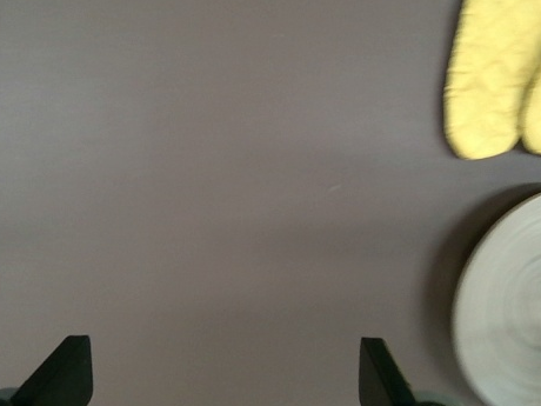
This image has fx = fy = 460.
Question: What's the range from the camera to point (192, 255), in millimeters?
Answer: About 508 mm from the camera.

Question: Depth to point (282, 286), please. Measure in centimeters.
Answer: About 53.2 cm.

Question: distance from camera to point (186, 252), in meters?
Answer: Depth: 0.507 m.

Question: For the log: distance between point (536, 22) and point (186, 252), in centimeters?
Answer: Looks like 47.3 cm.

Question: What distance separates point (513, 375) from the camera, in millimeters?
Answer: It's roughly 600 mm from the lens.

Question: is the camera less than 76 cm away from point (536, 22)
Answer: Yep

